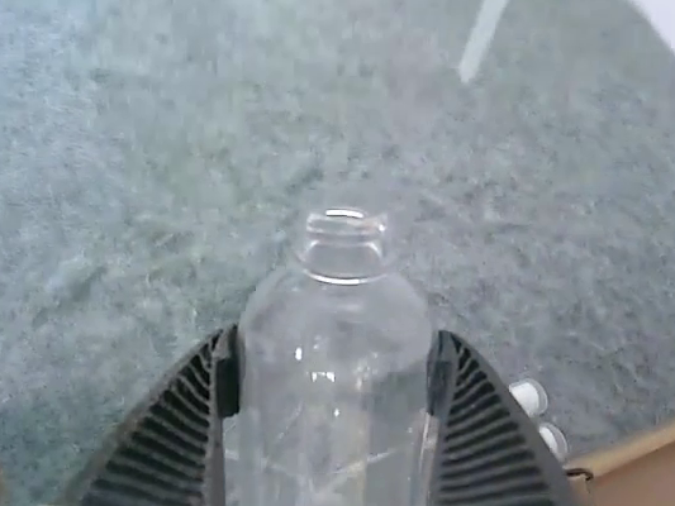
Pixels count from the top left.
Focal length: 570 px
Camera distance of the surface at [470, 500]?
83 mm or so.
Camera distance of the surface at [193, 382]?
106 mm or so.
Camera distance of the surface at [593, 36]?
431 mm or so.
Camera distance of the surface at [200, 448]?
92 mm or so.
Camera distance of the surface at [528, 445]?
91 mm or so.
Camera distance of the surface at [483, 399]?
103 mm or so.
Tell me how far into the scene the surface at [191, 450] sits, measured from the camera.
About 90 mm.
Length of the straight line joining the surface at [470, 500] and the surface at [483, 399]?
Looks like 23 mm.
